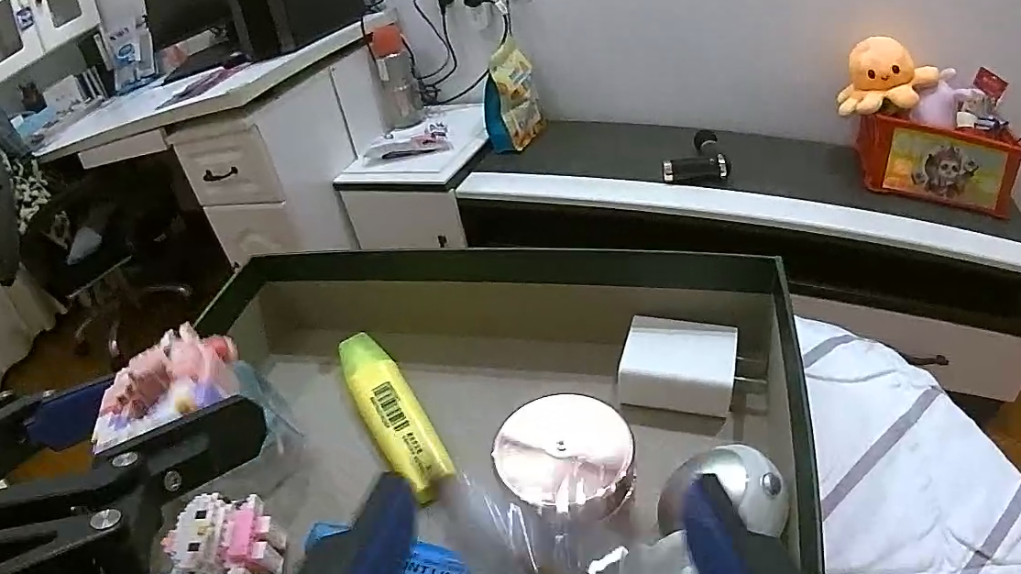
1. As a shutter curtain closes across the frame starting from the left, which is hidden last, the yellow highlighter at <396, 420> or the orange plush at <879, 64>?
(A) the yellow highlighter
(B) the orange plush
B
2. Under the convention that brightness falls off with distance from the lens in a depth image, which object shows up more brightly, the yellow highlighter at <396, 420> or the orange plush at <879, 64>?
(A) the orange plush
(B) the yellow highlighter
B
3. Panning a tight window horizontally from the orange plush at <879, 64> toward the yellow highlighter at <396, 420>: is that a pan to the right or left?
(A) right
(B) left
B
